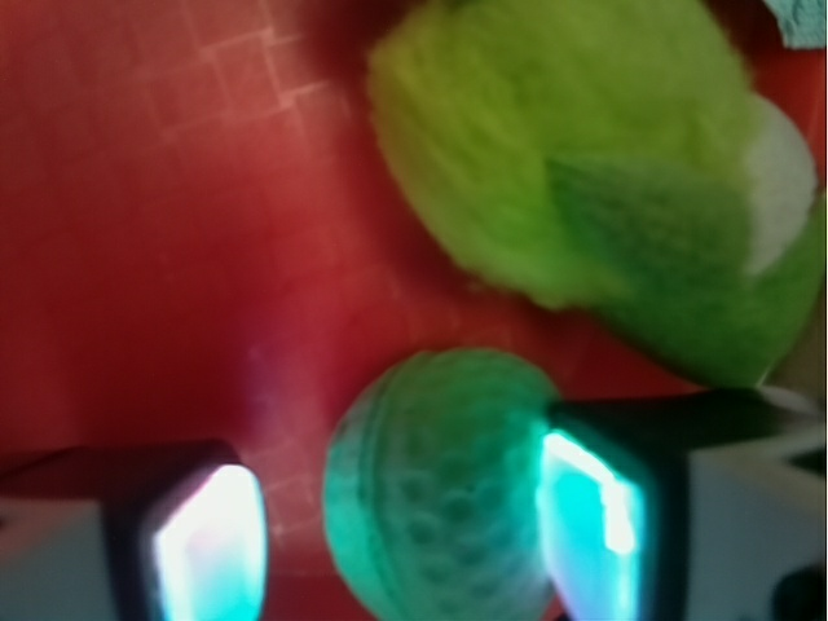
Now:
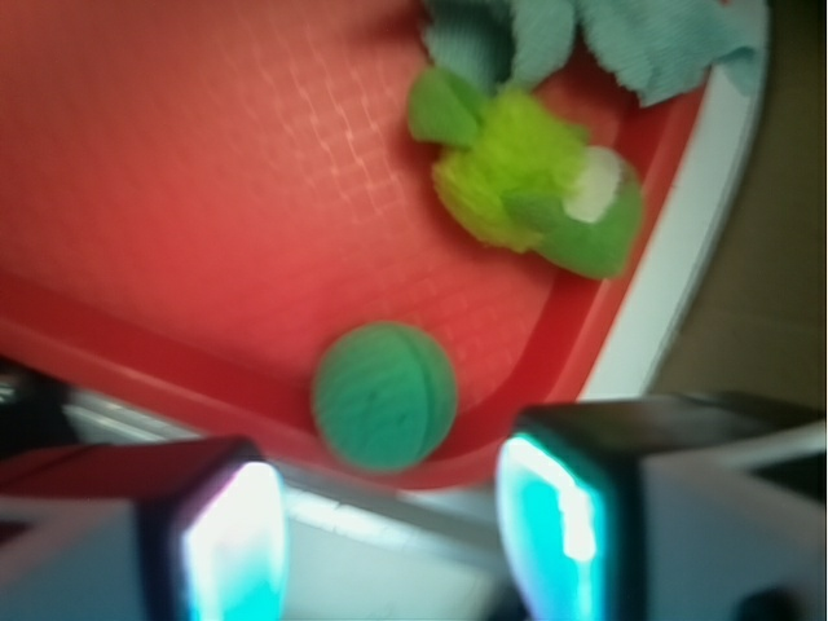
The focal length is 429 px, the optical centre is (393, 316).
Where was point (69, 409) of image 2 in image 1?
out of view
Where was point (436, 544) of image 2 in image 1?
out of view
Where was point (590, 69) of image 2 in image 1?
out of view
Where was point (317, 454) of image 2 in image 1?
out of view
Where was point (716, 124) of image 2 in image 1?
out of view
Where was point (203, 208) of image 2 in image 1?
out of view
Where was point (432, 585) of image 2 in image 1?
out of view
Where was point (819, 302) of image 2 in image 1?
out of view
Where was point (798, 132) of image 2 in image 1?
out of view
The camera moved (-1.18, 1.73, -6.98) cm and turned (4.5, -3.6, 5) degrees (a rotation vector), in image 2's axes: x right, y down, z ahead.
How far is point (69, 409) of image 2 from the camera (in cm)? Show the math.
Same point in image 1: out of view, so can't triangulate
Estimated depth ≈ 12.4 cm
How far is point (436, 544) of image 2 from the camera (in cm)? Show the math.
Same point in image 1: out of view, so can't triangulate
Estimated depth ≈ 16.0 cm
